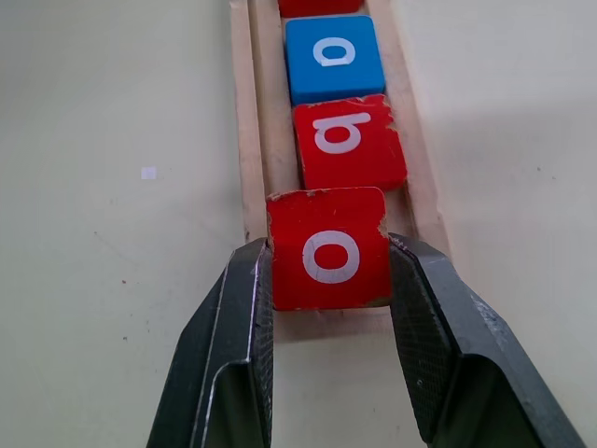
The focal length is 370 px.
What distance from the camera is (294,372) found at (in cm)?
9.8

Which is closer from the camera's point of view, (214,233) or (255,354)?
(255,354)

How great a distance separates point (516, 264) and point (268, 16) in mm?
119

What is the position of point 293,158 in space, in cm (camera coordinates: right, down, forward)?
(0.0, -2.1, 11.7)

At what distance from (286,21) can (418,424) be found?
0.445 ft

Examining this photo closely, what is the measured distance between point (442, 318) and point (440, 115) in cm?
8.3

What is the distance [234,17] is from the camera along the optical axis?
13.5cm

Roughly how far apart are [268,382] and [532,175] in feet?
0.341

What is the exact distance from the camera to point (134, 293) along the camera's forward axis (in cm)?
11.2

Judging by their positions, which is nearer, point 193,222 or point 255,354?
point 255,354

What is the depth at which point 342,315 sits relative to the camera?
0.105 metres

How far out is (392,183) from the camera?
11.1 centimetres

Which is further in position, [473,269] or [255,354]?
[473,269]

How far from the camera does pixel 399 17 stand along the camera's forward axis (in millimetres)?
136

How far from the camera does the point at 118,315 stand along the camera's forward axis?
0.110 m

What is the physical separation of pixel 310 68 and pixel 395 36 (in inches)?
1.35

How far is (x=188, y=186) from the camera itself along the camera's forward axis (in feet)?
0.394

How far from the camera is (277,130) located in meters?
0.120

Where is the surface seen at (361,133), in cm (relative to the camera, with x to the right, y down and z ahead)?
(2.1, -2.8, 11.4)

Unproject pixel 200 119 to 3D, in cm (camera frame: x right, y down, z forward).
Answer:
(-3.2, -3.6, 12.7)

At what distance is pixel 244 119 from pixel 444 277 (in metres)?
0.082
